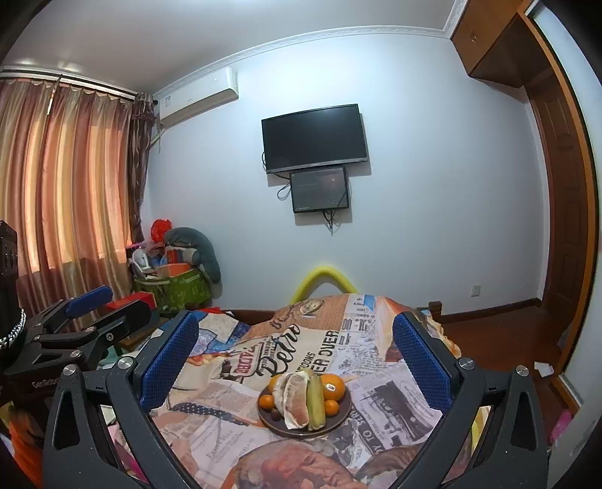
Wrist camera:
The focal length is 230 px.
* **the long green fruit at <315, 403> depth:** 356mm
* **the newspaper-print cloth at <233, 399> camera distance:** 426mm
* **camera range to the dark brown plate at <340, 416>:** 356mm
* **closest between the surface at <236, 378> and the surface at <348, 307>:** the surface at <236, 378>
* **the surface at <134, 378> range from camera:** 62mm
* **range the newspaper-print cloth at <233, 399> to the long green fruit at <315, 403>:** 194mm
